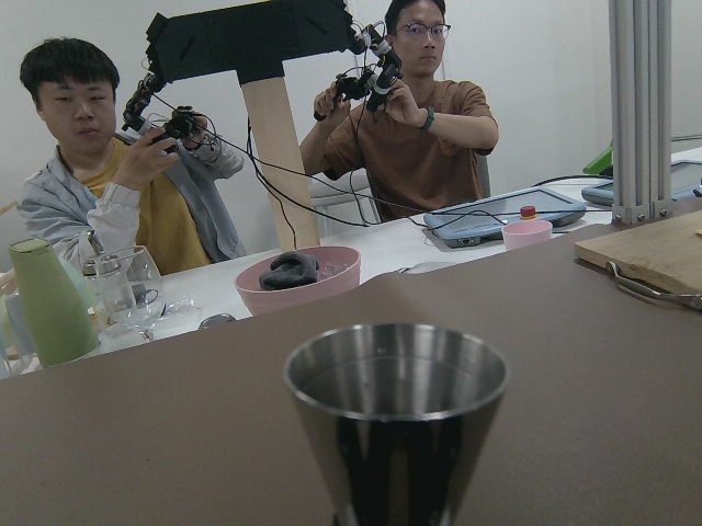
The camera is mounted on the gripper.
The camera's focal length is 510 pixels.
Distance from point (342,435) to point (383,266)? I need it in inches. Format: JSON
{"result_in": 32.7}
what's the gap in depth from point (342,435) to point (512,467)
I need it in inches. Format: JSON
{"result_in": 5.0}
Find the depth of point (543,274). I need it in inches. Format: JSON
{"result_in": 22.2}
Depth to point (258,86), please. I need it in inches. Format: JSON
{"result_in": 43.4}
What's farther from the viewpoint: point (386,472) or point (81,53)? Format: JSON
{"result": "point (81,53)"}
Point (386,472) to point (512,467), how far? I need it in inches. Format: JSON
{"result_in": 6.2}
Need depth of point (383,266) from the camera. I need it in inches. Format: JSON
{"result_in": 39.5}
